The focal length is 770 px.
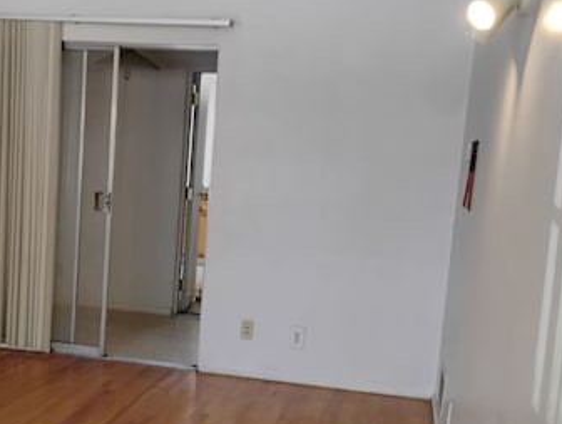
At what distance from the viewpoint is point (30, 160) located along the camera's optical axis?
196 inches

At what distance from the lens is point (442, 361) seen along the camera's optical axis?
4.39 m

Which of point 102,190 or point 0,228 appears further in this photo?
point 102,190

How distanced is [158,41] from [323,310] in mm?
1995

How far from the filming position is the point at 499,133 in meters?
2.96

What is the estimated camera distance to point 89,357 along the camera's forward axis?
5046 mm

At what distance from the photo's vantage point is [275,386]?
4.78 m

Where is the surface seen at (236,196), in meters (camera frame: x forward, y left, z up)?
(4.89, 0.28, 0.09)

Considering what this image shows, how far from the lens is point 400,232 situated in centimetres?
478

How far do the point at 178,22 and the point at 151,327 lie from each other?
2.52 meters

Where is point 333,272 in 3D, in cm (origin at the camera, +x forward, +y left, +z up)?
(483, -32, -38)

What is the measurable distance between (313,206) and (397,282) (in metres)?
0.69

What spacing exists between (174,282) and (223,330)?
1936 mm

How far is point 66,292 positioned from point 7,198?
762 millimetres

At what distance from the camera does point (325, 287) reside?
4.84 m

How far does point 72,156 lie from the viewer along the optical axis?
5.22 m

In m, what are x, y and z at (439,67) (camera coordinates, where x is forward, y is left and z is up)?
(4.74, -0.90, 0.83)

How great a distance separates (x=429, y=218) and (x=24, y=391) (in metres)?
2.59

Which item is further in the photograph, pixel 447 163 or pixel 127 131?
pixel 127 131

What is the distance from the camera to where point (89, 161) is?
6.03m

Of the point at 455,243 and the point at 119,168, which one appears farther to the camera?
the point at 119,168
